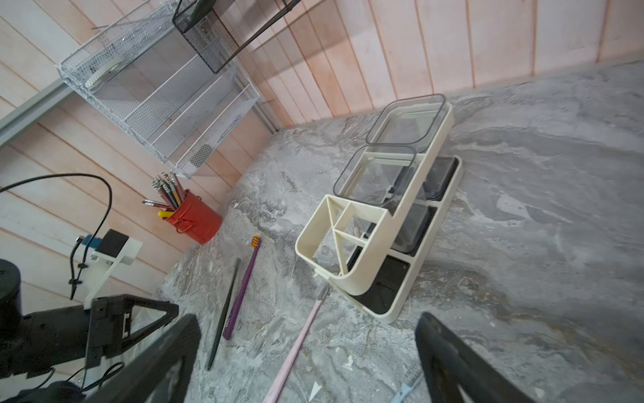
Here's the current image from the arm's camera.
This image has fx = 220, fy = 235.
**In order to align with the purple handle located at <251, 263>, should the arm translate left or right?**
left

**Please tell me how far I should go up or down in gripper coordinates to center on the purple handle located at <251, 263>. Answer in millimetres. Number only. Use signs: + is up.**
-227

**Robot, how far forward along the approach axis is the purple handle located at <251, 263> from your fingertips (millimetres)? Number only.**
291

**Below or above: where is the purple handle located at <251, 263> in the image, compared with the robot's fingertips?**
above

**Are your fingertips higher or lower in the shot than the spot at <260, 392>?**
higher

